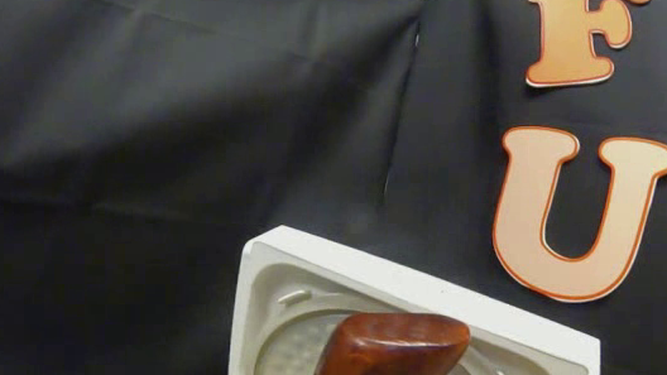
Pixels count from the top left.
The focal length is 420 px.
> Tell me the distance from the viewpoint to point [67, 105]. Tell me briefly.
The camera is separated from point [67, 105] by 57 centimetres.
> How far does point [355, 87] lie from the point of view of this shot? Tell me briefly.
The range from the camera to point [355, 87] is 94 centimetres.
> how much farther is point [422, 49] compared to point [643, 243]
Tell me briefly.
Point [422, 49] is more remote from the camera than point [643, 243] by 57 centimetres.
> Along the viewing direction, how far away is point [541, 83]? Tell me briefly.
Point [541, 83] lies at roughly 74 centimetres from the camera.
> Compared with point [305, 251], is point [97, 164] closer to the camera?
no
